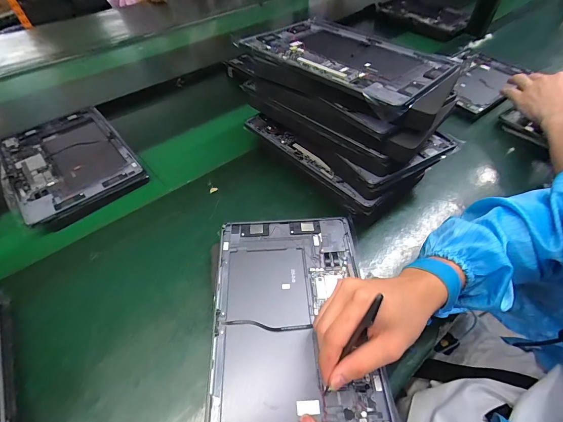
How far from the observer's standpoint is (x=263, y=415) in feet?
0.857

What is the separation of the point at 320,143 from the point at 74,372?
404mm

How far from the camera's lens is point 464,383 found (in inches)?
15.28

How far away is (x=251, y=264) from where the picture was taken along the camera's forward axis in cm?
35.6

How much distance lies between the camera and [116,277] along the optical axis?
0.360 m

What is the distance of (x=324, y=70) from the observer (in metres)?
0.366

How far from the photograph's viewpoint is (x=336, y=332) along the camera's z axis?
24.0 centimetres

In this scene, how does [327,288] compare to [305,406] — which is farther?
[327,288]

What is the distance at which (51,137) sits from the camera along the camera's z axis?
51.9 cm

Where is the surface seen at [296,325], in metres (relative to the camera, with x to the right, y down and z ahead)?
(0.017, 0.125, 0.309)

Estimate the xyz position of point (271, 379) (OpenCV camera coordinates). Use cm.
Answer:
(-1.0, 16.7, 28.0)

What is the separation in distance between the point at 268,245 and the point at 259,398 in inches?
6.63

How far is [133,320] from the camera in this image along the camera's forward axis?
0.332 meters

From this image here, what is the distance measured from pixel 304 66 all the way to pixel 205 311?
1.105 feet

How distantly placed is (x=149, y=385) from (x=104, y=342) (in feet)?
0.247

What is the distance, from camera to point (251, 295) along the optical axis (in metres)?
0.330

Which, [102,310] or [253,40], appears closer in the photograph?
[102,310]

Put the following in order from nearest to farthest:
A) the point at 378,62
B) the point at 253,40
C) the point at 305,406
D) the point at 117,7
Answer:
1. the point at 305,406
2. the point at 378,62
3. the point at 253,40
4. the point at 117,7

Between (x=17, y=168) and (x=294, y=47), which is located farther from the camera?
(x=17, y=168)

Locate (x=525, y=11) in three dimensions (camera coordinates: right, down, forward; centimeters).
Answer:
(68.4, -55.8, 78.9)

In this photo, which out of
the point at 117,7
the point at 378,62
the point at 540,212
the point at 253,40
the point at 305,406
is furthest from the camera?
the point at 117,7

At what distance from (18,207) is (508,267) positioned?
61.9 centimetres

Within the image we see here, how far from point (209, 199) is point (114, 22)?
1.235m
